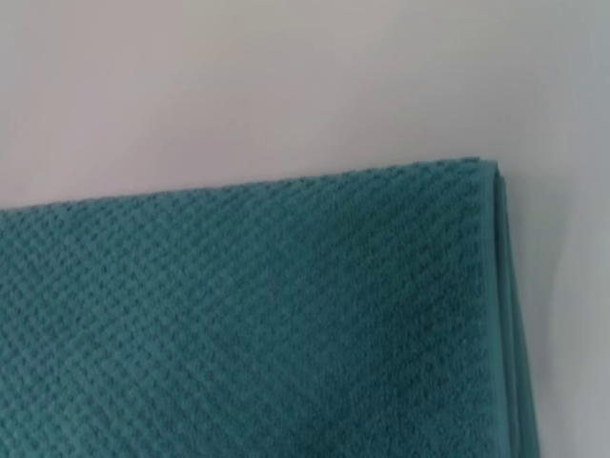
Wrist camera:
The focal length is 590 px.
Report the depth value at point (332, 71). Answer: approximately 28.7 centimetres
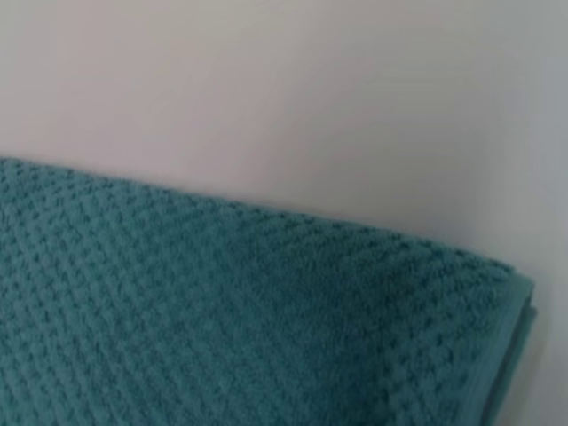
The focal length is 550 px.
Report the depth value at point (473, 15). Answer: approximately 22.2 centimetres
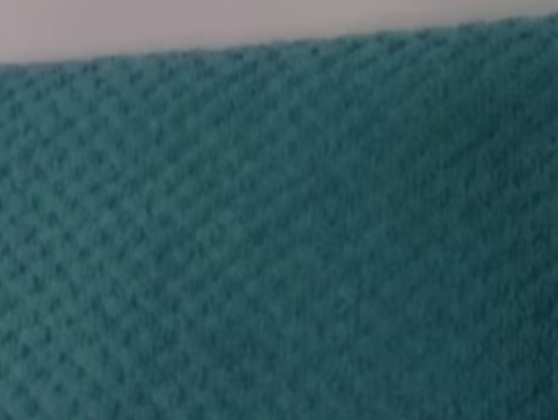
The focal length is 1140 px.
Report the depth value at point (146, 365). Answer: approximately 27.1 centimetres
